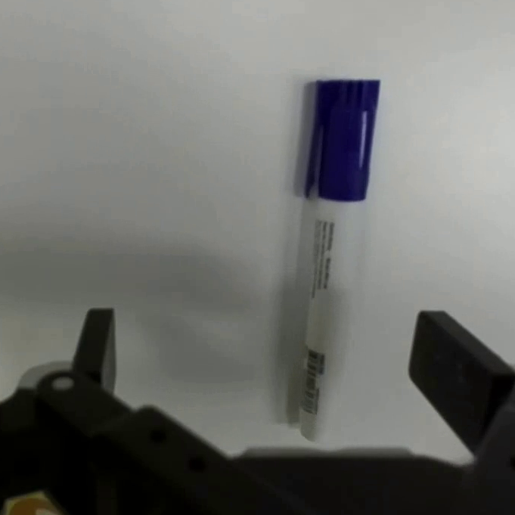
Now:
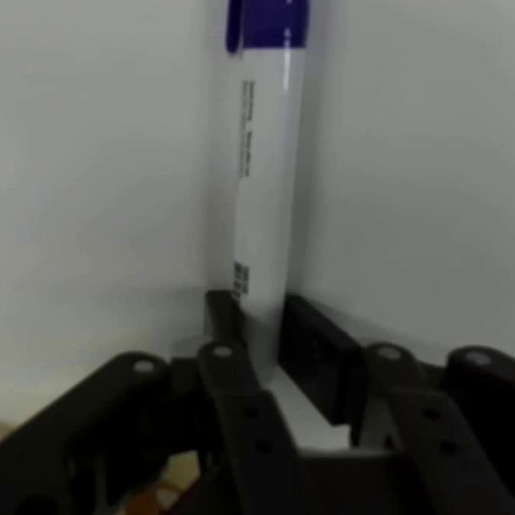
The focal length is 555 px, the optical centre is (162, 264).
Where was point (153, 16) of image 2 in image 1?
[66, 97]
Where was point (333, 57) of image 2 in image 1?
[211, 152]
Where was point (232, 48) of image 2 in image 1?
moved
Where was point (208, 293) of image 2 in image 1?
moved
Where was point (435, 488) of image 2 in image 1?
on the gripper
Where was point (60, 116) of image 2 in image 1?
out of view
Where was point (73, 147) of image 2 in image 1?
out of view
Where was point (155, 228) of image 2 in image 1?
[49, 277]
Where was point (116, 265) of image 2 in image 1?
[9, 308]
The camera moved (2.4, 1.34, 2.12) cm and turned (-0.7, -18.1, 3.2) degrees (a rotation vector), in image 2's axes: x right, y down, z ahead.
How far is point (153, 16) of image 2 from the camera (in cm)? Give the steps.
Match in image 1: (66, 97)
Lens distortion: small
Corrected for the turn = (66, 97) rotated by (0.7, 18.1, -3.2) degrees = (233, 91)
Shift in x = 233 - 153 = 80 px
Pixels from centre = 233 - 162 = 71 px
Depth = (focal length * move right - pixels from centre * move ahead) / shift = (555 * 2.4 - 71 * 2.12) / 80 = (1332 - 150.52) / 80 = 1181.48 / 80 = 14.8 cm
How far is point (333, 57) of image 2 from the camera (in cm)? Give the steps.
Match in image 1: (211, 152)
Lens distortion: small
Corrected for the turn = (211, 152) rotated by (0.7, 18.1, -3.2) degrees = (392, 127)
Shift in y = 127 - 57 = 70 px
Pixels from centre = 127 - 264 = -137 px
Depth = (focal length * move down - pixels from centre * move ahead) / shift = (555 * 1.34 - (-137) * 2.12) / 70 = (743.7 - (-290.44)) / 70 = 1034.14 / 70 = 14.8 cm
